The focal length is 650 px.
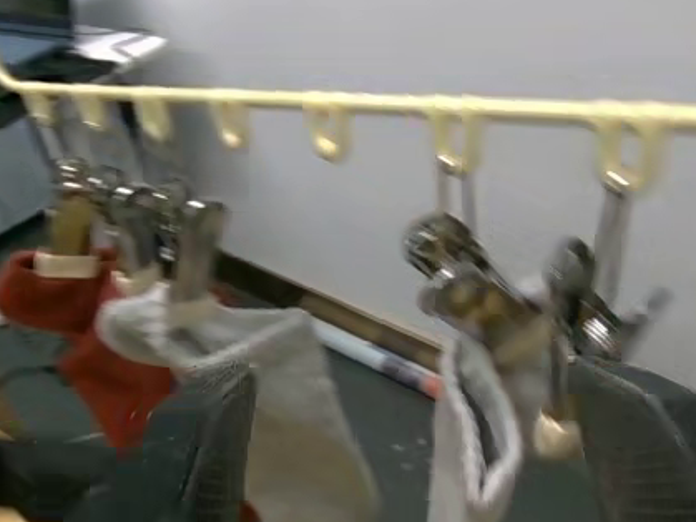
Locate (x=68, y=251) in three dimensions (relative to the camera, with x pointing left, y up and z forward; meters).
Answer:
(0.121, 0.004, 0.280)

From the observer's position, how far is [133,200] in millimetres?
243

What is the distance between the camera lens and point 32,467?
0.563 ft

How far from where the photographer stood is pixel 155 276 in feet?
0.822

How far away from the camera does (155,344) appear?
24.4cm

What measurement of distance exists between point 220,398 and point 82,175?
203 millimetres

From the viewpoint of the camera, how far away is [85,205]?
0.854 ft

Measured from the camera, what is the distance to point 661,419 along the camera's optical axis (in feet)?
0.248

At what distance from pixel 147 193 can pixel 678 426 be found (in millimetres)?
213

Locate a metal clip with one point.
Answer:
[462, 275]

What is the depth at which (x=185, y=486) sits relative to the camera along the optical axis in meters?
0.067

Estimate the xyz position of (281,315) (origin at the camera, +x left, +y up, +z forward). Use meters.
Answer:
(0.027, -0.022, 0.256)

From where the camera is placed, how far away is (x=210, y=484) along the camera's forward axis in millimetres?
72

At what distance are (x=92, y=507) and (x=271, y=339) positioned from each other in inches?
7.25

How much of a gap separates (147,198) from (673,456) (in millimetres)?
211
